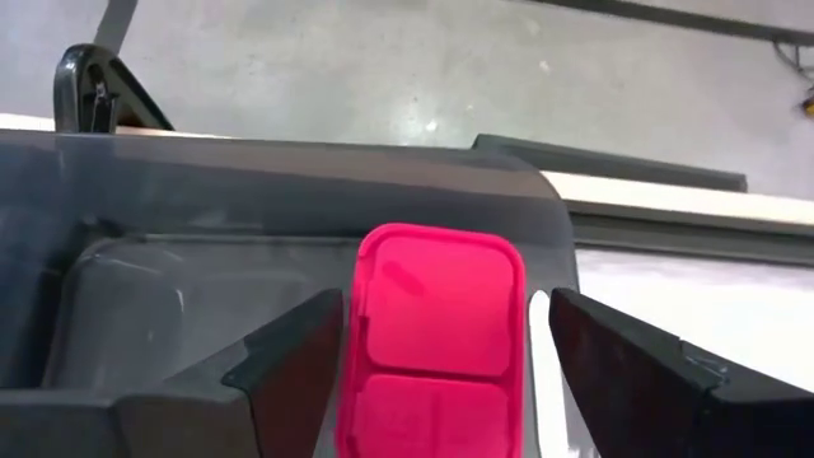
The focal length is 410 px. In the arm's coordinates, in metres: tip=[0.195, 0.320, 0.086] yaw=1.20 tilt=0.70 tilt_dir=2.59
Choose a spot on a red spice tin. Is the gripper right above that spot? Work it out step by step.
Red spice tin: at (434, 337)
Where the gripper would land: (448, 305)
Offset right in the picture: about -0.005 m
Offset up in the picture: about -0.008 m
Picture right, in the arm's axes = (cos(yaw), sin(yaw)) = (cos(1.20), sin(1.20)) = (0.362, 0.932)
Picture up, in the arm's axes = (-sin(yaw), cos(yaw)) = (-0.932, 0.362)
Move = offset right * picture right + offset up * picture up = -0.005 * (0.362, 0.932) + (-0.008) * (-0.932, 0.362) = (0.006, -0.008) m
Target = tip + move = (0.195, 0.320) + (0.006, -0.008) = (0.201, 0.312) m
Length of the move = sqrt(0.006^2 + (-0.008)^2) = 0.010 m
Lined up (within 0.02 m)? 0.010 < 0.02, so yes
